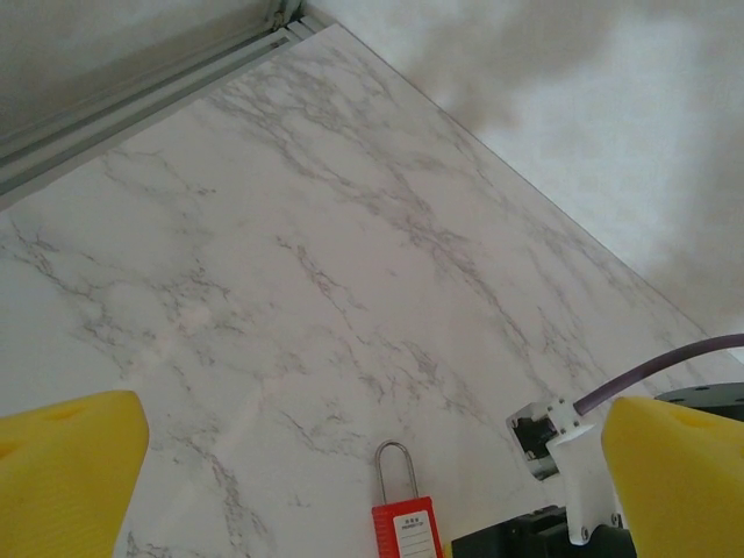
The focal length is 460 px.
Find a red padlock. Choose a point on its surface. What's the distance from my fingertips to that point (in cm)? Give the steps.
Where the fingertips would meet: pixel (375, 419), depth ≈ 9.5 cm
Red padlock: pixel (407, 531), depth ≈ 29.7 cm
Forward = object depth − fingertip depth = 29.7 − 9.5 = 20.2 cm
Right of the fingertips ≈ 2.3 cm
Down from the fingertips ≈ 13.8 cm
Total distance = √(forward² + right² + down²) = √(20.2² + 2.3² + 13.8²) = 24.6 cm
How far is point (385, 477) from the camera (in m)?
0.329
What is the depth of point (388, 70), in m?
0.587
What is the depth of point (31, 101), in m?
0.352
